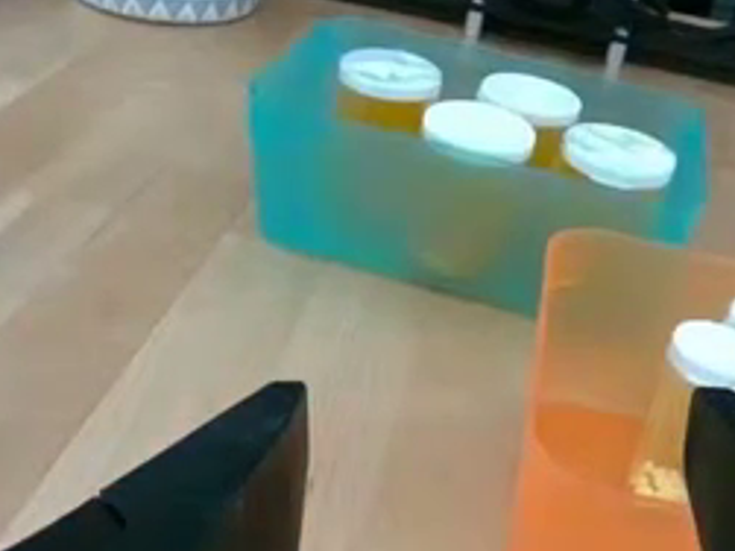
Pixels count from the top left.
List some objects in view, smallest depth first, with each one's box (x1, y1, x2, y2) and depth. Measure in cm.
white-capped bottle: [413, 100, 536, 284]; 36.6 cm
white-capped bottle: [562, 123, 676, 193]; 37.1 cm
teal plastic bin: [249, 18, 706, 314]; 37.8 cm
white-capped bottle: [337, 47, 442, 135]; 40.1 cm
white-capped bottle: [477, 70, 583, 170]; 40.7 cm

